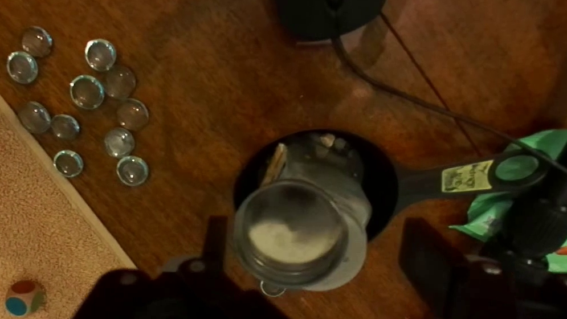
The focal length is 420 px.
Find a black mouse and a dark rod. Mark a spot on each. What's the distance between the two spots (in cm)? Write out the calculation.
Black mouse: pixel (322, 12), depth ~ 22.0 cm
Dark rod: pixel (563, 190), depth ~ 22.3 cm
Difference across the image ~ 16.0 cm
Depth difference = 22.3 - 22.0 = 0.3 cm
Straight-line distance = sqrt(difference across the image**2 + depth difference**2) = sqrt(16.0**2 + 0.3**2) = 16.0 cm
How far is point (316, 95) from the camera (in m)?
0.26
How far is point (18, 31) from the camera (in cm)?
25.4
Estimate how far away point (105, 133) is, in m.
0.27
